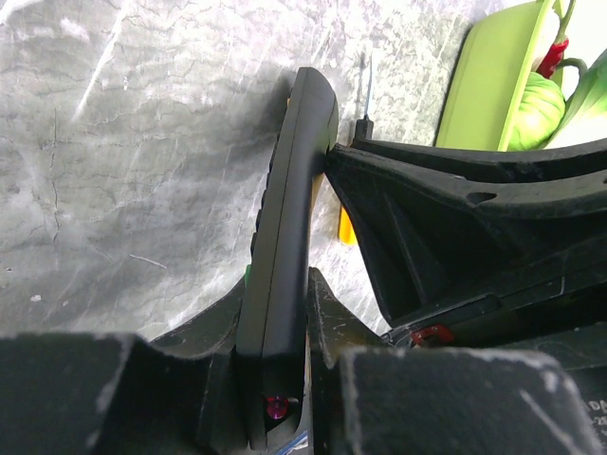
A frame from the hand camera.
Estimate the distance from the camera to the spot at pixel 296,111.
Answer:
158mm
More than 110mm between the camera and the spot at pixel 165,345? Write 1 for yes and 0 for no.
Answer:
0
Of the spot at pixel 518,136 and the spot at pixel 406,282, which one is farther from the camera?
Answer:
the spot at pixel 518,136
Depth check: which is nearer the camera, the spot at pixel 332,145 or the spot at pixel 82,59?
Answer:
the spot at pixel 82,59
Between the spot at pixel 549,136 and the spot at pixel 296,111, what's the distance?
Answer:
337mm
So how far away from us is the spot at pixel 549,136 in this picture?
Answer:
374mm
